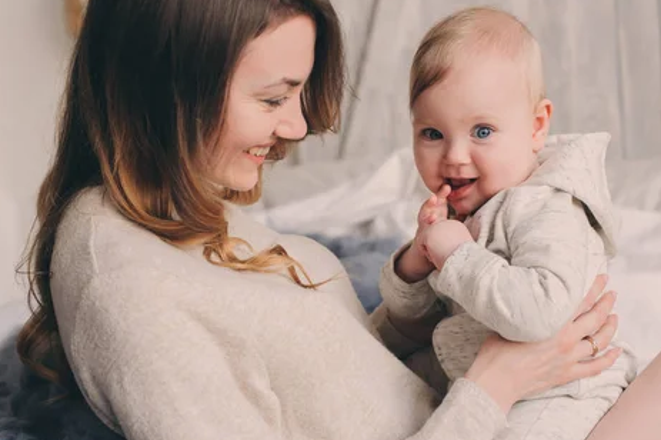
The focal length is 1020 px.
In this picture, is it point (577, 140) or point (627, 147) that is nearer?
point (577, 140)

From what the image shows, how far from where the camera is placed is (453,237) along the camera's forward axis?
1.29 meters

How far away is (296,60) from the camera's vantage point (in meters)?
1.28

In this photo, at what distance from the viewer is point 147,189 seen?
1285 mm

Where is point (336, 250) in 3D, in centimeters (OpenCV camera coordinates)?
(1, 7, 224)

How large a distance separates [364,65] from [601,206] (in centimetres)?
213

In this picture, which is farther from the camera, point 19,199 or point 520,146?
point 19,199

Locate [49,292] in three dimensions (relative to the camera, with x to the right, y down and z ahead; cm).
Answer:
(-39, 10, 140)

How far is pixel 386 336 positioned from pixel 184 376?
0.51 metres

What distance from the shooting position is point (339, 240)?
2.26 meters

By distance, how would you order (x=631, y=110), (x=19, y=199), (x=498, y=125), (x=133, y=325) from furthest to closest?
(x=19, y=199) > (x=631, y=110) > (x=498, y=125) > (x=133, y=325)

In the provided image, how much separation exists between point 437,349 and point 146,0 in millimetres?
600

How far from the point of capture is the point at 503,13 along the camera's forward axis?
139 centimetres

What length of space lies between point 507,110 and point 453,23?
0.14 metres

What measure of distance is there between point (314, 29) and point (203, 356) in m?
0.46

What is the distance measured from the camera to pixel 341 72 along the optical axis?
145 cm

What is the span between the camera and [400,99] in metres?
3.41

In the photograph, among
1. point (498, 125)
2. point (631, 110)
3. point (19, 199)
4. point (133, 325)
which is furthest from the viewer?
point (19, 199)

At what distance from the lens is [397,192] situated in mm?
2608

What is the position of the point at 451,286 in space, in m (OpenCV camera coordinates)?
(0.15, 0.08, 1.24)

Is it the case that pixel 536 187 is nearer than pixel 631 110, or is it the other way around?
pixel 536 187

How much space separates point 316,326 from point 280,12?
1.28ft

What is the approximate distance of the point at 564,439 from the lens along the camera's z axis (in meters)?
1.27
